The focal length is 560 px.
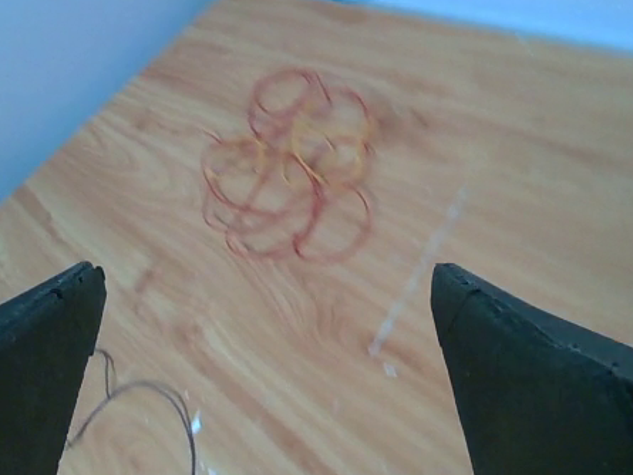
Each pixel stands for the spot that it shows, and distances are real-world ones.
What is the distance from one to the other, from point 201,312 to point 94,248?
18.4cm

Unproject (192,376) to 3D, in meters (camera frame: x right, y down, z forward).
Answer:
(-0.105, 0.117, 0.469)

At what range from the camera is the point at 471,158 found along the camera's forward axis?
0.496m

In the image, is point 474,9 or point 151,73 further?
point 151,73

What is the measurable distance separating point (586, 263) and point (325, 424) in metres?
0.220

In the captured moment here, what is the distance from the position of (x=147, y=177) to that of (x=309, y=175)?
214 mm

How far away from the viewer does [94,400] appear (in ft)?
1.602

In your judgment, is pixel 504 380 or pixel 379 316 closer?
pixel 504 380

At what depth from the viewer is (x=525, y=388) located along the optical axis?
100 mm

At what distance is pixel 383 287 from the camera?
455 millimetres

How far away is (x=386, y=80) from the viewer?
591 millimetres

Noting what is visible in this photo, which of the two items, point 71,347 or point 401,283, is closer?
point 71,347

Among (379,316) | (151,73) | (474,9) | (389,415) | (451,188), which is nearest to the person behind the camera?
(389,415)

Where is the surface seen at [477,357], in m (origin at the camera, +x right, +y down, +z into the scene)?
(0.033, 0.025, 0.120)

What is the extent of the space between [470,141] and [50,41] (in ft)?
1.907

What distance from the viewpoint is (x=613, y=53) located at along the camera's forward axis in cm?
50.7

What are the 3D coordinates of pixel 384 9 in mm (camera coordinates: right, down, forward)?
(83, -277, 663)

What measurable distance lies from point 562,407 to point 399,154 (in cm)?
45.3

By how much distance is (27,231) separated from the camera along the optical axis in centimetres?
66.5

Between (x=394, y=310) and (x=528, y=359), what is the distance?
1.132 ft

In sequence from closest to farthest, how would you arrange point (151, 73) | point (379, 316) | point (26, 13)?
point (379, 316) < point (26, 13) < point (151, 73)

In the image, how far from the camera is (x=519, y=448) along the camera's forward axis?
104 millimetres

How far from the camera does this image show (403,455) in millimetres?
381
